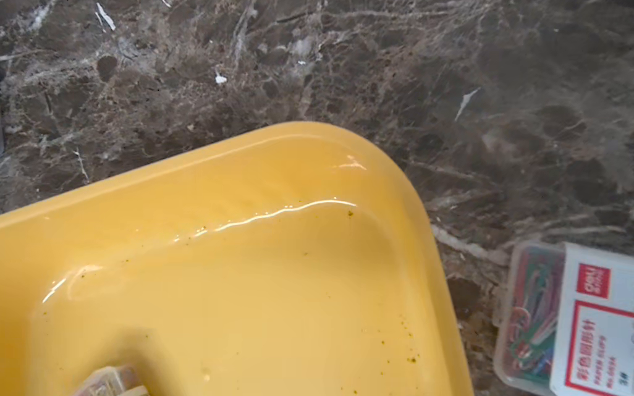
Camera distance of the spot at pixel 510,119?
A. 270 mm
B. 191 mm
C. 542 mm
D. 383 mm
B
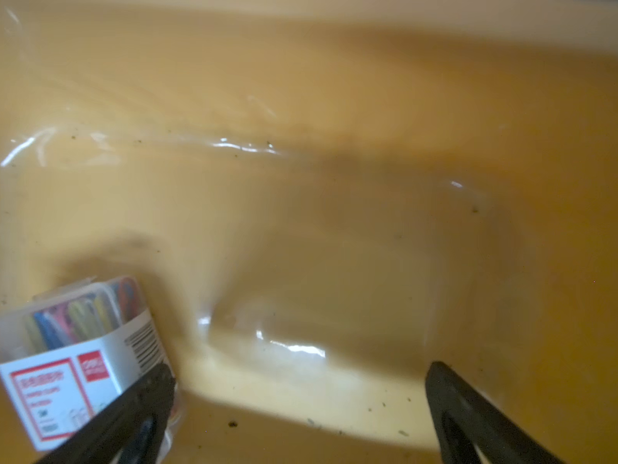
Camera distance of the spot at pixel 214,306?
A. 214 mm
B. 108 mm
B
